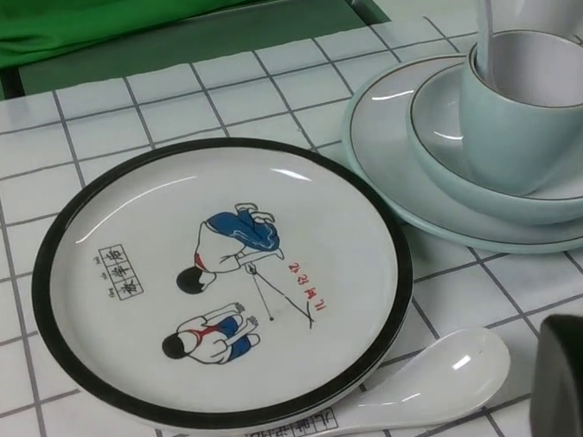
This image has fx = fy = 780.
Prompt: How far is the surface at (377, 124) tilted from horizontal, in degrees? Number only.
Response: 15

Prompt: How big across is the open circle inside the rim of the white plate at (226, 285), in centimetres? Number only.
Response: 17

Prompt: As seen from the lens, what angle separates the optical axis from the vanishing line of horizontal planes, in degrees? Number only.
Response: 46

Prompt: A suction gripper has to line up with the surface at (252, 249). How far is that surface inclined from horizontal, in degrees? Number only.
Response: 1

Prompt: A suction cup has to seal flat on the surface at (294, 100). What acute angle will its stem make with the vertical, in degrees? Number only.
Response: 0

